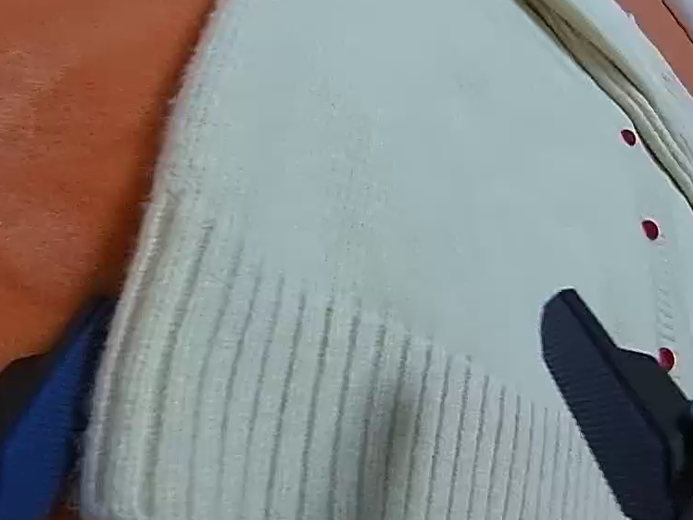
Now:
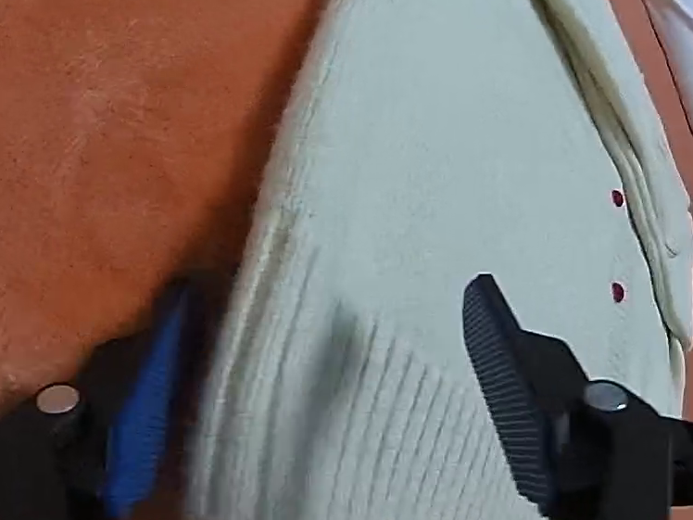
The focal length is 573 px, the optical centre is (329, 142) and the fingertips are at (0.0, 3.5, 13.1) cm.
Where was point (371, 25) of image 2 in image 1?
[267, 10]
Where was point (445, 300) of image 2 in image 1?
[415, 266]
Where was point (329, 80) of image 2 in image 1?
[212, 64]
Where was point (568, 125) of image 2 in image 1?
[550, 75]
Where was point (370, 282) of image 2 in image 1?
[308, 256]
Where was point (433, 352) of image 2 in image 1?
[412, 322]
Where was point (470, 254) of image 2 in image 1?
[444, 214]
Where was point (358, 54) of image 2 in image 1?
[249, 38]
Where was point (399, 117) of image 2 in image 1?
[314, 85]
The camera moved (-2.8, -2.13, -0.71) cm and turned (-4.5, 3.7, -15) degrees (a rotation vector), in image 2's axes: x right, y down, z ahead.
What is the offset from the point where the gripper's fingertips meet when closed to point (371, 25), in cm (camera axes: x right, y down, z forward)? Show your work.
Same point in image 1: (267, 10)
Lens distortion: small
Corrected for the turn = (267, 10) rotated by (4.5, -3.7, 15) degrees = (271, -56)
Parallax in x = 271 − 371 = -100 px
Pixels from centre = 271 − 329 = -58 px
Depth = (focal length × move right − pixels from centre × move ahead) / parallax = (573 × (-2.8) − (-58) × (-0.71)) / (-100) = (-1604.4 − 41.18) / (-100) = -1645.58 / (-100) = 16.5 cm
Right of the camera = (x − centre x) × depth / focal length = (371 − 329) × 16.5 / 573 = 1.2 cm
Down from the camera = (y − centre y) × depth / focal length = (25 − 142) × 16.5 / 573 = -3.4 cm
From the fingertips = (right, down, depth) − fingertips = (1.2, -3.4, 16.5) − (0.0, 3.5, 13.1) = (1.2, -6.9, 3.4) cm
Between the fingers? no
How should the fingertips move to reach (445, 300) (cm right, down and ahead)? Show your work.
Same point in image 1: (415, 266)
Lens distortion: small
Corrected for the turn = (415, 266) rotated by (4.5, -3.7, 15) degrees = (348, 232)
Parallax in x = 348 − 445 = -97 px
Pixels from centre = 348 − 329 = 19 px
Depth = (focal length × move right − pixels from centre × move ahead) / parallax = (573 × (-2.8) − 19 × (-0.71)) / (-97) = (-1604.4 − (-13.49)) / (-97) = -1590.91 / (-97) = 16.4 cm
Right of the camera ≈ 3.5 cm
Down from the camera ≈ 4.7 cm
From the fingertips = (right, down, depth) − fingertips = (3.5, 4.7, 16.4) − (0.0, 3.5, 13.1) = (3.5, 1.2, 3.3) cm
Between the fingers? no
